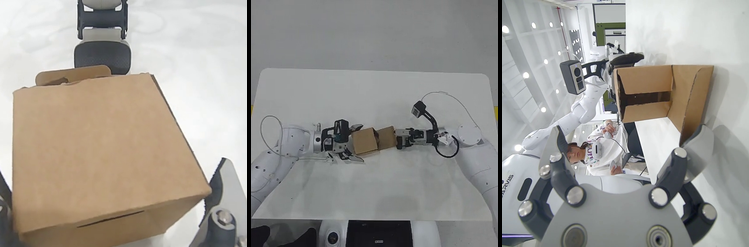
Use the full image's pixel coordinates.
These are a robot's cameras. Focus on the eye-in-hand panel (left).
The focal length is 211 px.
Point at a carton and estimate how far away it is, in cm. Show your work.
Location: (100, 151)
Edges: (12, 178), (192, 152)
Size in the image = √((192 - 12)² + (178 - 152)²) = 182 px
True size ≈ 8.0 cm
Distance from the camera = focal length × true size / size in the image = 211 × 8.0 / 182 = 9.3 cm
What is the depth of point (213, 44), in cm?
29.0
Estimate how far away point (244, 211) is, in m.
0.09
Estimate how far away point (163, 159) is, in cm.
9.1
